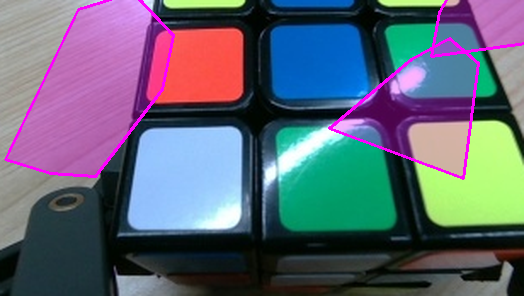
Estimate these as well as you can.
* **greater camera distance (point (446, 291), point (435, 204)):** point (446, 291)
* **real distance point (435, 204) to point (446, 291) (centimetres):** 5
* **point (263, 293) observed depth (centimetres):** 10
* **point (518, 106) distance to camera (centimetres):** 12
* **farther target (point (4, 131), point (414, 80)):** point (4, 131)
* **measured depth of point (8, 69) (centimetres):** 13
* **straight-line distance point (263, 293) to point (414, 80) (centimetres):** 6
